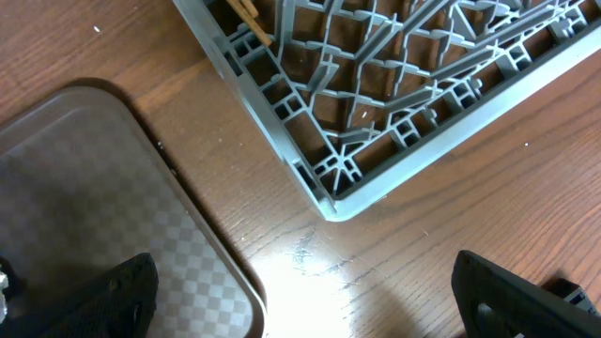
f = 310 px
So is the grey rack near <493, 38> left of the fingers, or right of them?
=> right
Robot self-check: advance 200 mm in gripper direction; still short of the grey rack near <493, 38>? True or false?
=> true
